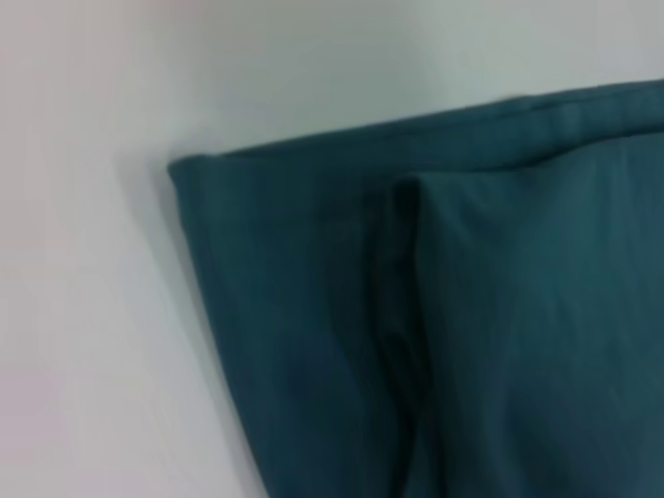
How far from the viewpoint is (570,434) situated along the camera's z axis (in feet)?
0.73

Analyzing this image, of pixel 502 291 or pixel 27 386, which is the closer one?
pixel 27 386

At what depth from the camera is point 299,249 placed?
0.20 metres

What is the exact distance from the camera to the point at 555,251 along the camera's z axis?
23.5 centimetres

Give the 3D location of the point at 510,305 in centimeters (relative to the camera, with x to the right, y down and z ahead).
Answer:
(6.2, 1.8, 21.3)

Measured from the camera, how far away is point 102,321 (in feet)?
0.56

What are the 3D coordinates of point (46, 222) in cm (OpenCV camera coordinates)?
(-7.3, -0.8, 16.7)

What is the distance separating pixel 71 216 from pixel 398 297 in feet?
0.33

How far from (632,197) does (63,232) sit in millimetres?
227

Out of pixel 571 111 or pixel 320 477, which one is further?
pixel 571 111

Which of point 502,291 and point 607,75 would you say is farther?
point 607,75

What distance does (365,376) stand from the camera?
204 millimetres

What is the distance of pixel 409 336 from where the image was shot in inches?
8.03

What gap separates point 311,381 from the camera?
7.67 inches

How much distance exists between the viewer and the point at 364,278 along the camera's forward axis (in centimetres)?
21.0

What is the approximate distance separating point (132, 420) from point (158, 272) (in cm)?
4.1

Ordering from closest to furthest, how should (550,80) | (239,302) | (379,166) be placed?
(239,302)
(379,166)
(550,80)

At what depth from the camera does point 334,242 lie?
0.686 feet

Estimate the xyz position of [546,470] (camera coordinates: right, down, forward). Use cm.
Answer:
(7.5, 7.3, 21.5)

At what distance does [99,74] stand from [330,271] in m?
0.09

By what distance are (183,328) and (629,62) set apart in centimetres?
27.0

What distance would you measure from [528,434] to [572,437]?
0.02m

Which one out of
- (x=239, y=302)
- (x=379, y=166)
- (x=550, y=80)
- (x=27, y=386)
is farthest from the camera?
(x=550, y=80)
